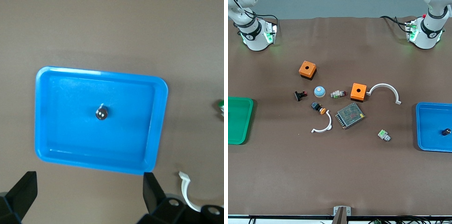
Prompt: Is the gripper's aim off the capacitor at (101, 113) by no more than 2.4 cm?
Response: No

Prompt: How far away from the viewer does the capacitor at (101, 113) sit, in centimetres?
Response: About 44.7 cm

